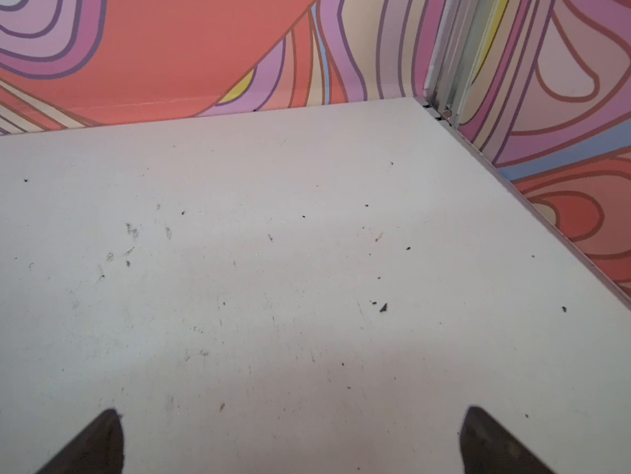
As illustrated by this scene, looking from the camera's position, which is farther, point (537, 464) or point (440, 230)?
point (440, 230)

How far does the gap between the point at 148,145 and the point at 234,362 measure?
229 millimetres

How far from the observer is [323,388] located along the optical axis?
18.8 cm

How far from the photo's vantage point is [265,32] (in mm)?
374

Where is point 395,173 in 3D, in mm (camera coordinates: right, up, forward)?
(68, 52, 322)

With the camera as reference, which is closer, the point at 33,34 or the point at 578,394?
the point at 578,394

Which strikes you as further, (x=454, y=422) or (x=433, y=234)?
(x=433, y=234)

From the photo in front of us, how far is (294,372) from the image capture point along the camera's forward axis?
192 mm

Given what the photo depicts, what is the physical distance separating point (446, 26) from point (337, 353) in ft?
1.25

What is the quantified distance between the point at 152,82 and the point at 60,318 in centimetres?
26.5

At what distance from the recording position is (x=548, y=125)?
1.151 feet

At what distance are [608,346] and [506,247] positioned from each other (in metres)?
0.08

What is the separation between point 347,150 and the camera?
13.48 inches

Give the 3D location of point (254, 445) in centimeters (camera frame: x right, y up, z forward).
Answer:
(-2.9, -8.9, 16.8)

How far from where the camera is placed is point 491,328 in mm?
220

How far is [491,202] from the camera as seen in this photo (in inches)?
11.85

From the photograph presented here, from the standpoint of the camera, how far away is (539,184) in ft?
1.22

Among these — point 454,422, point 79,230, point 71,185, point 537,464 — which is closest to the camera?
point 537,464

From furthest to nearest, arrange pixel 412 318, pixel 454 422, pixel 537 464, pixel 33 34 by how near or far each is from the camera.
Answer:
pixel 33 34 → pixel 412 318 → pixel 454 422 → pixel 537 464

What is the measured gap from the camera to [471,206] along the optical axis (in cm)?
29.7

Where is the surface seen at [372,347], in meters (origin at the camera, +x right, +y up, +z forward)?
(0.030, -0.057, 0.206)

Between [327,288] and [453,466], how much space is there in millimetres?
104

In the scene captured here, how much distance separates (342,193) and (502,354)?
15.1 centimetres
